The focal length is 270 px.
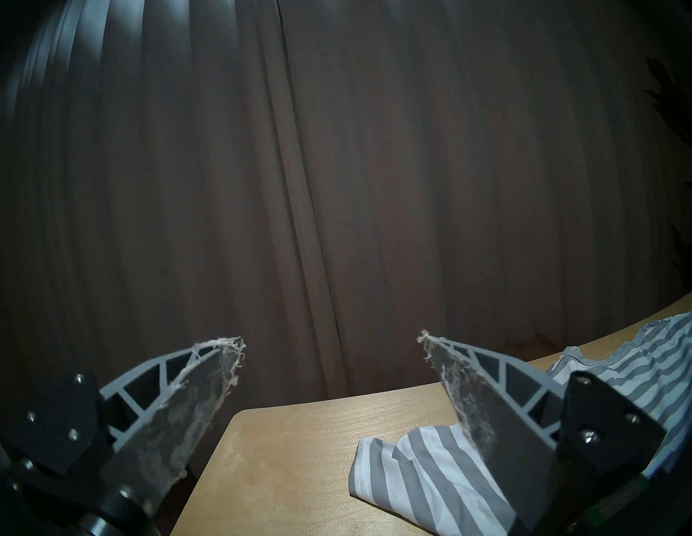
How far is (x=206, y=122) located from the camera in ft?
2.748

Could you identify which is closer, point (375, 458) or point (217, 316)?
point (375, 458)

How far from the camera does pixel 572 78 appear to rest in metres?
0.813

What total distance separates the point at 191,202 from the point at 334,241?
515 mm

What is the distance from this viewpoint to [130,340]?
0.927 m

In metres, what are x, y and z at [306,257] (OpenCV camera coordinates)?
(-0.132, -0.037, 0.904)

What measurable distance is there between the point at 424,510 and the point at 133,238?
112.8 centimetres

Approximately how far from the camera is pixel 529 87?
83.7cm

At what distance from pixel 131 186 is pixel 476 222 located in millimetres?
1244

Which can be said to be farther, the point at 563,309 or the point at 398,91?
the point at 563,309

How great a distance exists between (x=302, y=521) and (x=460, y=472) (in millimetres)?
148

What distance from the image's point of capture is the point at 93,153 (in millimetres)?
832

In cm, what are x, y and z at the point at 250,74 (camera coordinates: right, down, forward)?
(-31.4, -64.6, 81.2)

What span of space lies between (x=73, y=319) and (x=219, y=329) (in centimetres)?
67.7

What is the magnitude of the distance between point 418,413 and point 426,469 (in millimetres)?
102

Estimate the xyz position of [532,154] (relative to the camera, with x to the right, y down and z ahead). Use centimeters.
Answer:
(66.8, -40.4, 88.3)

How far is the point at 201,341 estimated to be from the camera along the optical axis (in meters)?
0.941

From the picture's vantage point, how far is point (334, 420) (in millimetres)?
341

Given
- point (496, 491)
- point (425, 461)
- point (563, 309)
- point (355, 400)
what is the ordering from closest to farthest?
point (496, 491), point (425, 461), point (355, 400), point (563, 309)

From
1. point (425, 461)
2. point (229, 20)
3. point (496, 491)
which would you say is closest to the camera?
point (496, 491)

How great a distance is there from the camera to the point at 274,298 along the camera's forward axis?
0.932m

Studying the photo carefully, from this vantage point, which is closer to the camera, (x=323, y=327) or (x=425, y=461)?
(x=425, y=461)

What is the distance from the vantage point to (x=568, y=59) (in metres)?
0.801
